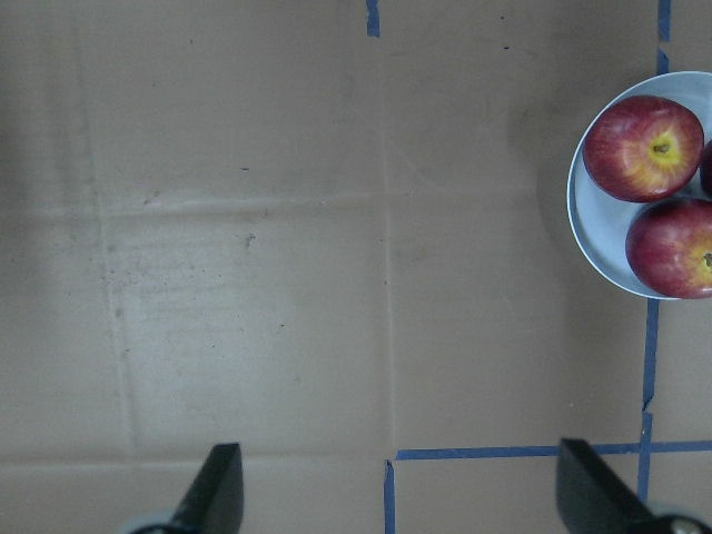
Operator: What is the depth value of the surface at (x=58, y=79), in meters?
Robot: About 0.434 meters.
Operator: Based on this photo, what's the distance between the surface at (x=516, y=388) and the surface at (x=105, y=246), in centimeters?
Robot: They're about 39.0 centimeters apart.
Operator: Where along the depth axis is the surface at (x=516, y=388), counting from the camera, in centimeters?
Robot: It's roughly 46.9 centimeters from the lens.
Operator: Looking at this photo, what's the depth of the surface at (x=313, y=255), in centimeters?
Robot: It's about 45.3 centimeters away.
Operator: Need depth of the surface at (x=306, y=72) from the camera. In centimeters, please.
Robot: The depth is 42.8 centimeters.
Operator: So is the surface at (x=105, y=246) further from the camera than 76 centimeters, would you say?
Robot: no
